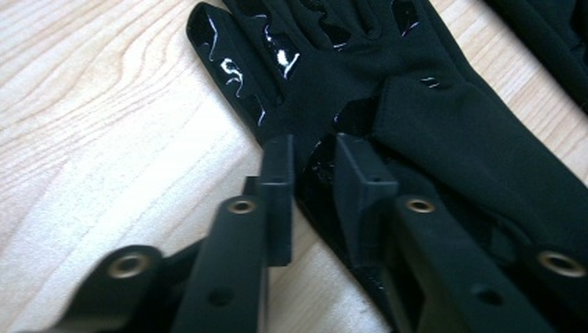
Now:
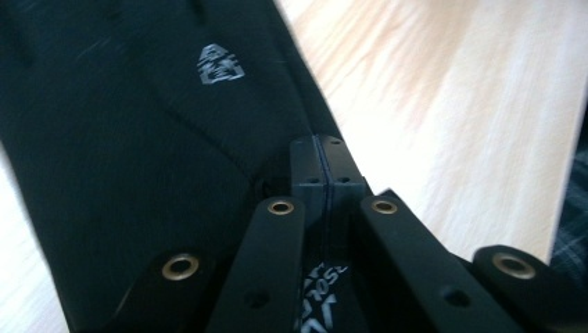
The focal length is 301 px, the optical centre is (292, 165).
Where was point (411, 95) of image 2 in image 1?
out of view
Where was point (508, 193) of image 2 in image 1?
out of view
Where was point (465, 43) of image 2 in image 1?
out of view
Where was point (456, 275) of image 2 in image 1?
on the gripper
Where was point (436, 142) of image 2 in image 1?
out of view
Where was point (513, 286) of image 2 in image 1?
on the gripper
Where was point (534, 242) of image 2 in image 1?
out of view
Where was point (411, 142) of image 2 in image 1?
out of view
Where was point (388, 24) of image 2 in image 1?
out of view
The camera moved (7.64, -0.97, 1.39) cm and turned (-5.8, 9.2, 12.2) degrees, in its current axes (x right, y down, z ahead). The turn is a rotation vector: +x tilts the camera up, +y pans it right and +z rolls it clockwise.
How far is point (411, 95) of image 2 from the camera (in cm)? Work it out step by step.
In image 1: out of view, so can't triangulate
Estimated depth ~ 14.4 cm
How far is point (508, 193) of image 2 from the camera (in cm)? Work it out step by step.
In image 1: out of view, so can't triangulate
Estimated depth ~ 14.1 cm
